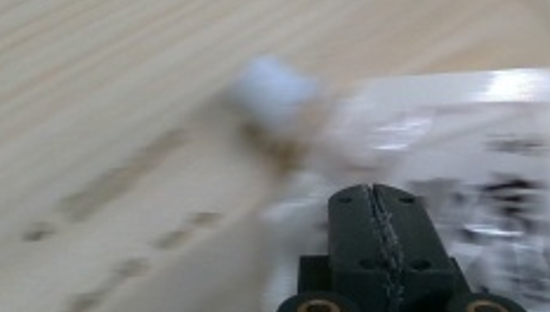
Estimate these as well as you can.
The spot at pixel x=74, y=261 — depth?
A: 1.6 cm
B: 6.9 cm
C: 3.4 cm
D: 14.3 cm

D

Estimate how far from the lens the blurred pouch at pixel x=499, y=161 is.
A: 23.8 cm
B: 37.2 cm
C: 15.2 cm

C

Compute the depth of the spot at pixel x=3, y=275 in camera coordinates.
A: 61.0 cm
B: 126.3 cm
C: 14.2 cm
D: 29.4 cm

C

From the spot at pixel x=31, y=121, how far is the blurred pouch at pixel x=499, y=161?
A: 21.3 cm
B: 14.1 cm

B

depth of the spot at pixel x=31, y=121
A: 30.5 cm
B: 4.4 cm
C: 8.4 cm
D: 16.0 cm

D

